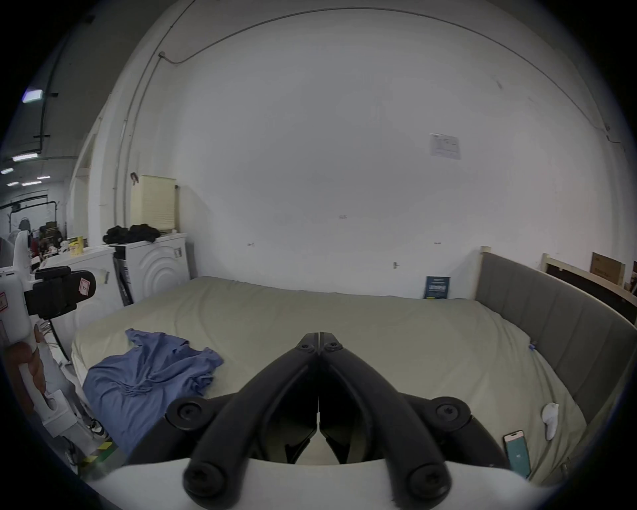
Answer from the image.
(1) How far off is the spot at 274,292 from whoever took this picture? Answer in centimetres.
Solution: Around 110.7 cm.
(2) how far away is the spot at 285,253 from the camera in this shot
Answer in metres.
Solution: Around 1.245 m.
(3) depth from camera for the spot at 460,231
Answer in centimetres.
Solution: Around 97.9 cm.
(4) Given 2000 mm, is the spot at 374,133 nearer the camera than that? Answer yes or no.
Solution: Yes.
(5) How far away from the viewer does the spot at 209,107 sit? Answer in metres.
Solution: Around 1.153 m.
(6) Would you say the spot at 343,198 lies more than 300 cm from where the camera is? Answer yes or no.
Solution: No.
